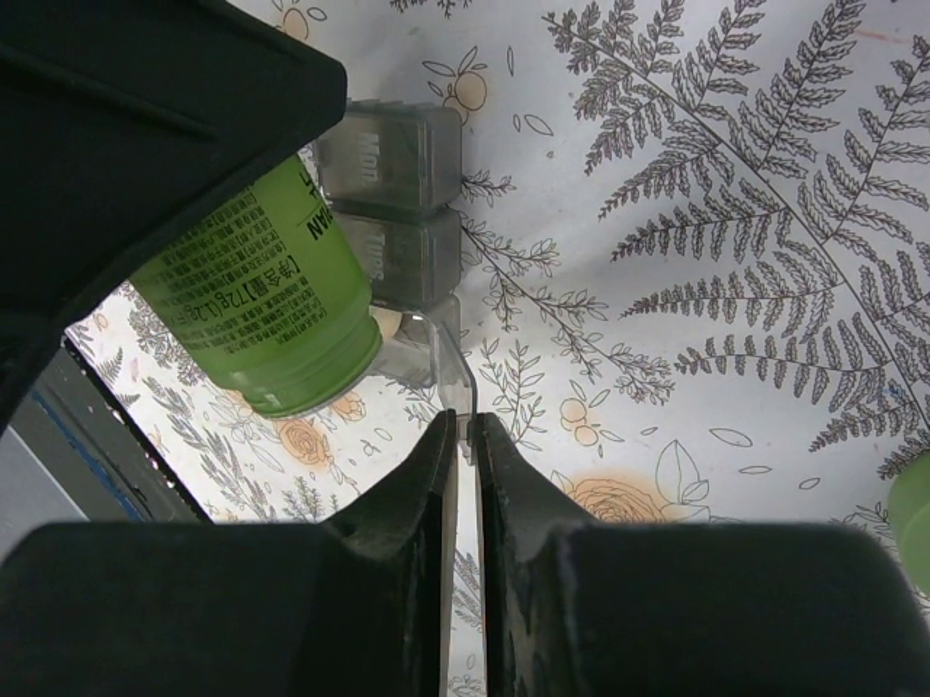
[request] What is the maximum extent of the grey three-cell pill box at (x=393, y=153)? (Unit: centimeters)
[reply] 4.2
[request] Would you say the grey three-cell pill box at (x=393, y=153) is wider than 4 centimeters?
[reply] No.
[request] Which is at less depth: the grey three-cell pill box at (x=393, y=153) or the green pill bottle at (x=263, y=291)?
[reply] green pill bottle
